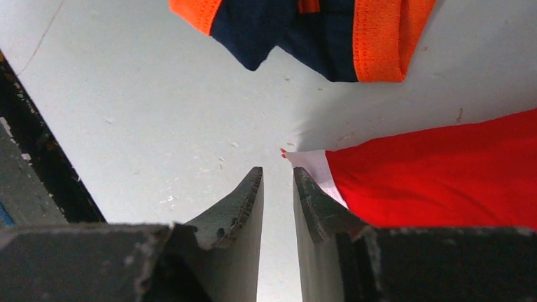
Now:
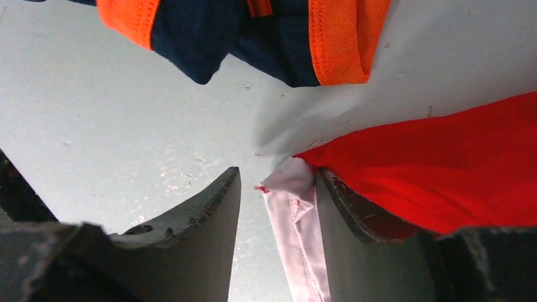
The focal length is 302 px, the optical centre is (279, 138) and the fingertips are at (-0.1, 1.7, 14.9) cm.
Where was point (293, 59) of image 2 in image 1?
[334, 55]
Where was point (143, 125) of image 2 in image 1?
[183, 108]
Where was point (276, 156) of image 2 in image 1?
[307, 146]
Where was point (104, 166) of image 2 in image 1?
[141, 145]
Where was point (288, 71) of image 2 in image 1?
[329, 66]
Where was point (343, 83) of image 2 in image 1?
[380, 80]
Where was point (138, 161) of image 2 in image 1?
[174, 142]
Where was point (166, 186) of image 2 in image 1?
[198, 169]
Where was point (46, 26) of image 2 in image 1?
[103, 10]
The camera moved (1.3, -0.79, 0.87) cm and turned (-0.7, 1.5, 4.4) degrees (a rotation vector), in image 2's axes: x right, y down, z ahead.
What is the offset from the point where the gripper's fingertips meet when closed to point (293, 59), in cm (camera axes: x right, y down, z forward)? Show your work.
Match in image 1: (334, 55)
Lens distortion: small
Corrected for the turn = (334, 55) rotated by (0.7, -1.5, -4.4) degrees = (319, 48)
Disparity in x = 319 − 293 = 26 px
Pixels from centre = 319 − 279 = 40 px
Depth = (focal length × move right − pixels from centre × move ahead) / disparity = (302 × 1.3 − 40 × 0.87) / 26 = (392.6 − 34.8) / 26 = 357.8 / 26 = 13.8 cm
Right of the camera = (x − centre x) × depth / focal length = (293 − 279) × 13.8 / 302 = 0.6 cm
Down from the camera = (y − centre y) × depth / focal length = (59 − 138) × 13.8 / 302 = -3.6 cm
Offset = (right, down, depth) − fingertips = (0.6, -3.6, 13.8) − (-0.1, 1.7, 14.9) = (0.7, -5.3, -1.1) cm
Between the fingers? no
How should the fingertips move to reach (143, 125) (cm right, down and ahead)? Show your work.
Match in image 1: (183, 108)
Lens distortion: small
Corrected for the turn = (183, 108) rotated by (0.7, -1.5, -4.4) degrees = (172, 112)
Disparity in x = 172 − 143 = 29 px
Pixels from centre = 172 − 279 = -107 px
Depth = (focal length × move right − pixels from centre × move ahead) / disparity = (302 × 1.3 − (-107) × 0.87) / 29 = (392.6 − (-93.09)) / 29 = 485.69 / 29 = 16.7 cm
Right of the camera = (x − centre x) × depth / focal length = (143 − 279) × 16.7 / 302 = -7.5 cm
Down from the camera = (y − centre y) × depth / focal length = (125 − 138) × 16.7 / 302 = -0.7 cm
Offset = (right, down, depth) − fingertips = (-7.5, -0.7, 16.7) − (-0.1, 1.7, 14.9) = (-7.4, -2.4, 1.8) cm
Between the fingers? no
